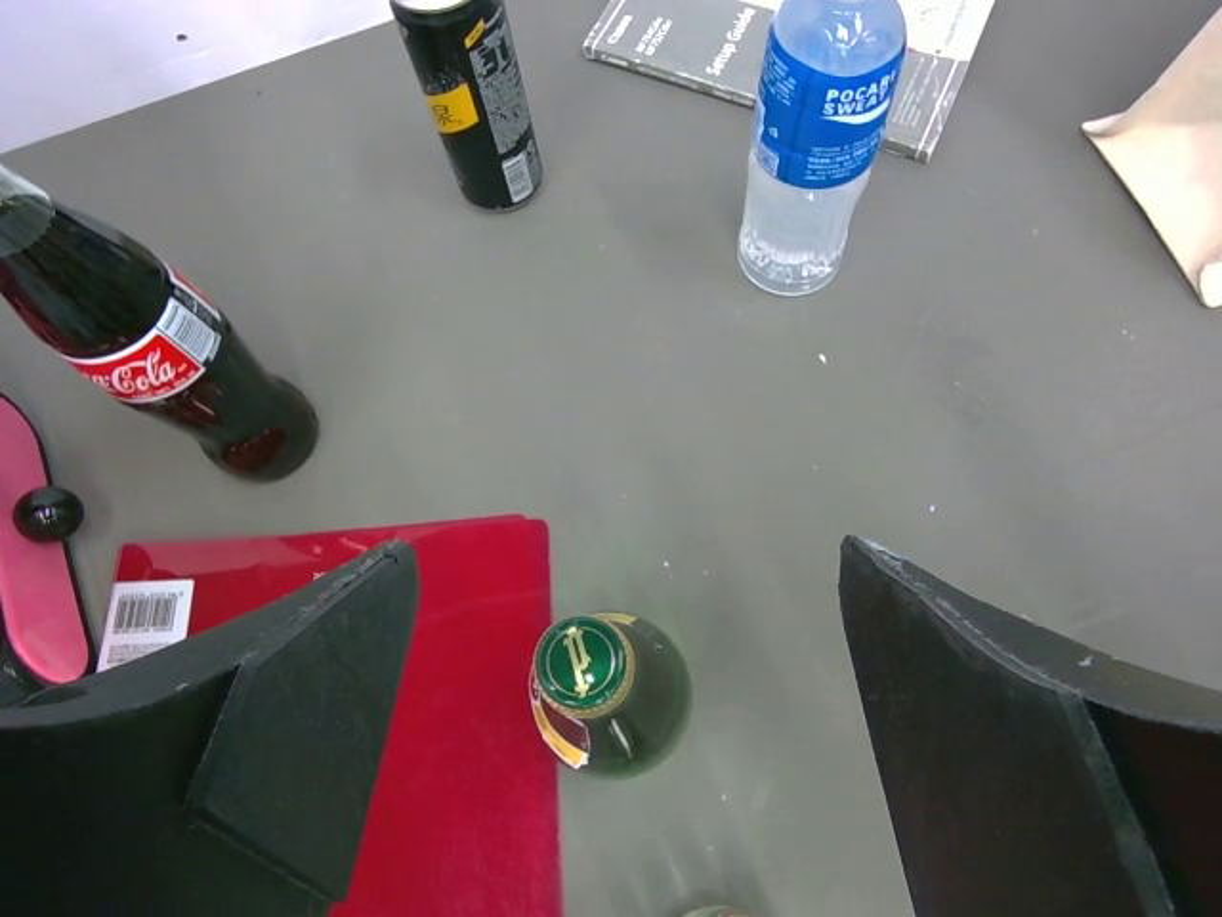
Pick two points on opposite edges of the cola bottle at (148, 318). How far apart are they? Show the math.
Real size ≈ 5.8 cm
Endpoints: (96, 385), (181, 277)
Apparent size = √((181 − 96)² + (385 − 277)²) = 137 px
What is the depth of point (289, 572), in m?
0.41
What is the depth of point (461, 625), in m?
0.39
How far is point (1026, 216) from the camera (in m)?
0.47
